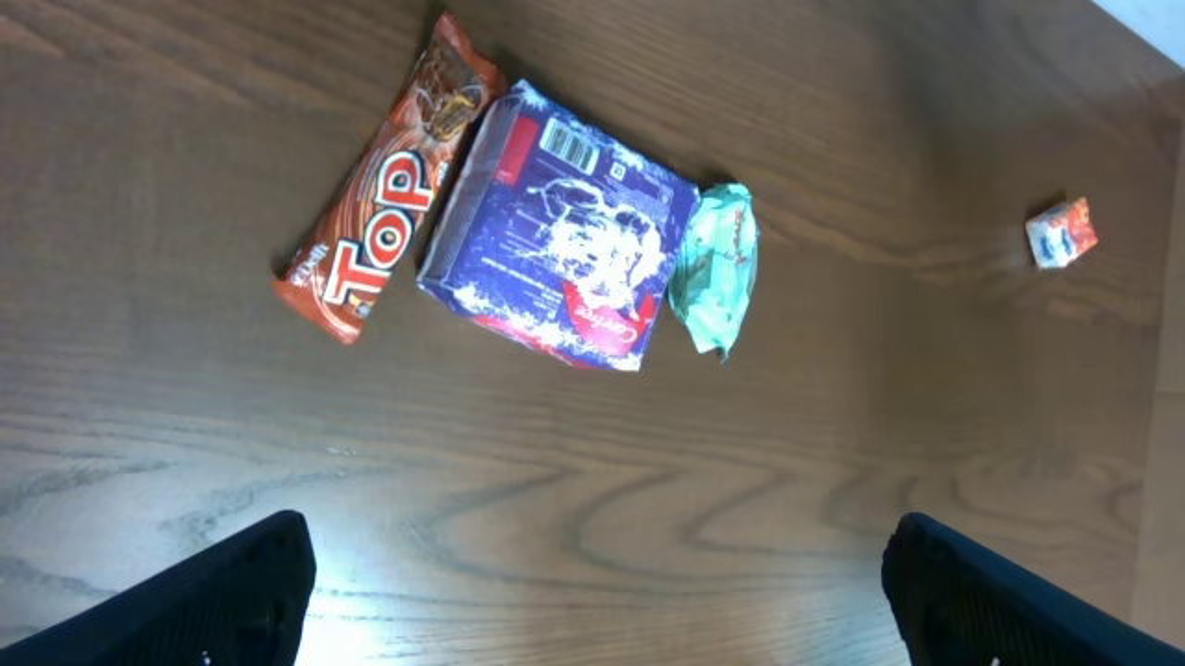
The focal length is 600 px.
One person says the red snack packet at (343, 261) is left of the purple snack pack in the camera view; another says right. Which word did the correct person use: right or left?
left

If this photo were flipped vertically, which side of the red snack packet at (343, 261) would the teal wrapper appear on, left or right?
right

